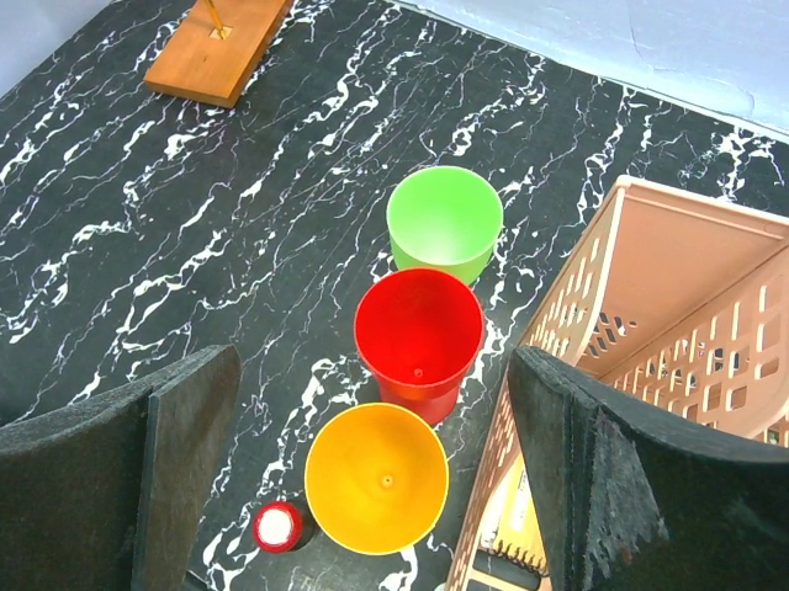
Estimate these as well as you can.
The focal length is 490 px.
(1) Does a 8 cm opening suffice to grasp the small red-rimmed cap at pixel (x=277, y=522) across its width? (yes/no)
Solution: yes
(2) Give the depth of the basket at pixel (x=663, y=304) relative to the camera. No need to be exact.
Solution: I'd estimate 30 cm.
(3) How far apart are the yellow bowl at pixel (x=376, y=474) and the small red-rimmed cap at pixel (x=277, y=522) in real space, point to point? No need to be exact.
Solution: That's roughly 8 cm.
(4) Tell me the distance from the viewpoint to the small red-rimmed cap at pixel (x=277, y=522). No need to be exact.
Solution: That's 35 cm.
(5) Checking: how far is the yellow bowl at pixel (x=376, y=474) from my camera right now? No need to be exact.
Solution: The camera is 38 cm from the yellow bowl at pixel (x=376, y=474).
